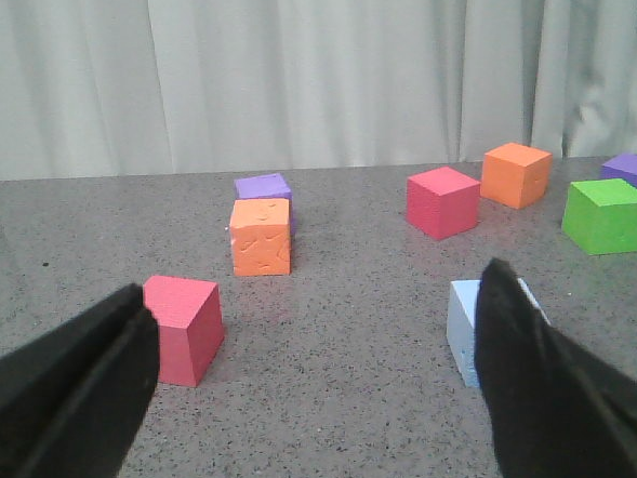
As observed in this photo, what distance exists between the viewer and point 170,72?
75.6 centimetres

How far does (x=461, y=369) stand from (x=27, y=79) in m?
0.713

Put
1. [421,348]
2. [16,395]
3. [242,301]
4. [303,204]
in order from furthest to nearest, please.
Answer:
[303,204] > [242,301] > [421,348] > [16,395]

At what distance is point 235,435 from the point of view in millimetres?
399

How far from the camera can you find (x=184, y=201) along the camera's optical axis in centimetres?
74.2

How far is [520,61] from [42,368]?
2.581 ft

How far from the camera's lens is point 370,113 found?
0.785 metres

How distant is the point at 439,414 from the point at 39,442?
1.218ft

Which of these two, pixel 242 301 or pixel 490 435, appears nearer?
pixel 490 435

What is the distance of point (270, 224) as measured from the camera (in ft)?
1.782

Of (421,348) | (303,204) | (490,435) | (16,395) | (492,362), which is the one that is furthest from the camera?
(303,204)

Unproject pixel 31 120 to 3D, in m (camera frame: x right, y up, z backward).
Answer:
(-0.427, 0.177, -0.796)

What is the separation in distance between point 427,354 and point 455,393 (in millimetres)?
46

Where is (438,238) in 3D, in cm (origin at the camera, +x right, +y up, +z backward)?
(14.0, 0.1, -61.9)

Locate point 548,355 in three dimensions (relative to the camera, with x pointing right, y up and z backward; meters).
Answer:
(0.036, -0.018, -0.084)

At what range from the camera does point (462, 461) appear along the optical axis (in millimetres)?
371

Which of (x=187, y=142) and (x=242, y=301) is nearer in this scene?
(x=242, y=301)

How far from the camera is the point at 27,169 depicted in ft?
2.737

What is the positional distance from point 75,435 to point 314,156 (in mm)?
763

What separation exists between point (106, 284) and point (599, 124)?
0.724 meters

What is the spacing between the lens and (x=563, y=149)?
0.832 metres

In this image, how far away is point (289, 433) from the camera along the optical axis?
39.8cm

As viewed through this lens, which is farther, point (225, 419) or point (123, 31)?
point (123, 31)
